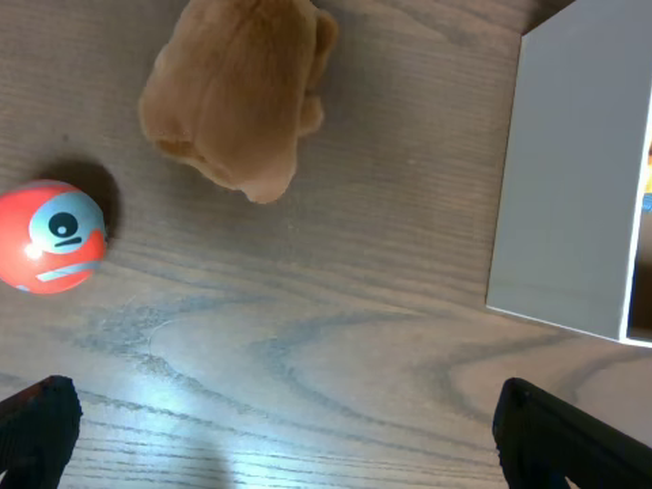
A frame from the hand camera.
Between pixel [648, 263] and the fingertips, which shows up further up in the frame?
pixel [648, 263]
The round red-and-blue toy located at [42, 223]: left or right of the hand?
left
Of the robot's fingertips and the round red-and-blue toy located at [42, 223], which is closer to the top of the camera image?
the round red-and-blue toy located at [42, 223]
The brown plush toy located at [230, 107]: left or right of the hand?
left
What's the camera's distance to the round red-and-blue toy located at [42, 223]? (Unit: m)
0.206
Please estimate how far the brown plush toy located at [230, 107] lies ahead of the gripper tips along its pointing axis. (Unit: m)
0.137
